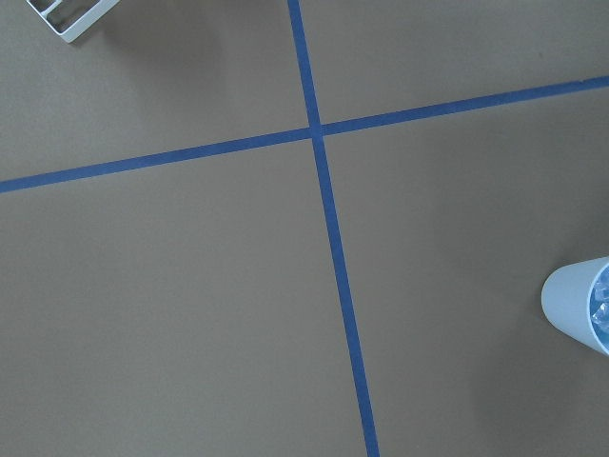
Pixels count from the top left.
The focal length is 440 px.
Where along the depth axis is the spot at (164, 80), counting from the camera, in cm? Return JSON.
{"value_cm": 39.1}
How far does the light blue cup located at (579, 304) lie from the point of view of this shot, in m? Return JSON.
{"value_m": 0.302}
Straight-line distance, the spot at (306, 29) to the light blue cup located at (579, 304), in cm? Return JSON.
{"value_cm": 30.8}
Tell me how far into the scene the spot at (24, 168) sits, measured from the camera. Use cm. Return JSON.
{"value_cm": 38.9}
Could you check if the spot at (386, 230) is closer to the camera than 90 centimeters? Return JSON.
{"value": true}
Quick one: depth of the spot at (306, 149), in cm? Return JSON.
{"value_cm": 38.4}
